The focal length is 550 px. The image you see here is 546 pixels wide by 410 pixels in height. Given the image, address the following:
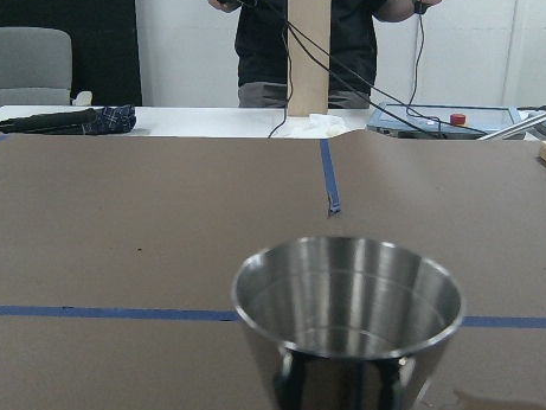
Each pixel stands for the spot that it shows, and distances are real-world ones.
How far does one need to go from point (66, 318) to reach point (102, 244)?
0.097 m

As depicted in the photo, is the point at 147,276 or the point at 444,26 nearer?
the point at 147,276

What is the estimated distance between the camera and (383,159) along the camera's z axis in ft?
1.988

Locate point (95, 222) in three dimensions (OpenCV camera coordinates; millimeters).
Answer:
(-144, 14, 447)

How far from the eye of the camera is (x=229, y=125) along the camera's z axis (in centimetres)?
120.1

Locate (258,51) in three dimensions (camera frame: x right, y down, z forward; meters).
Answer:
(-0.041, -0.438, 1.563)

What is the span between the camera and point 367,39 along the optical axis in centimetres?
158.8

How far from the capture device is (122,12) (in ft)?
7.616

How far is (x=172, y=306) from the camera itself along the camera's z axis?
329 mm

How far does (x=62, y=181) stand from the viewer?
1.762 feet

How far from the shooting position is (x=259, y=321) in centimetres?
13.0

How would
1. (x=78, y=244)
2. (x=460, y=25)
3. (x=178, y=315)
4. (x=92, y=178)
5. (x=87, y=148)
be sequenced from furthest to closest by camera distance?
(x=460, y=25), (x=87, y=148), (x=92, y=178), (x=78, y=244), (x=178, y=315)

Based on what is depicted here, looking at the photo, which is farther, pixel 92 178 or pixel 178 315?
pixel 92 178

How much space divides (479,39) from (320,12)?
1.524 m

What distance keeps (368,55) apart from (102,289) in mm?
1401

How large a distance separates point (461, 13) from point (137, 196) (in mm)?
2292

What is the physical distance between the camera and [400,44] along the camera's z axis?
246.3 cm

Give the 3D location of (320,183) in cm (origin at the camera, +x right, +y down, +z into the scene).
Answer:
(4.6, -2.1, 53.3)

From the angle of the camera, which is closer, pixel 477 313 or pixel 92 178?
pixel 477 313

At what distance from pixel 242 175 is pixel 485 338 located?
31.3 cm

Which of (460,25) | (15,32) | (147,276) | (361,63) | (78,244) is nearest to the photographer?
(147,276)

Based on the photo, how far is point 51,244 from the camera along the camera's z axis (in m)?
0.407

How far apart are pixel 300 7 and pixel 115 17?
1389 millimetres
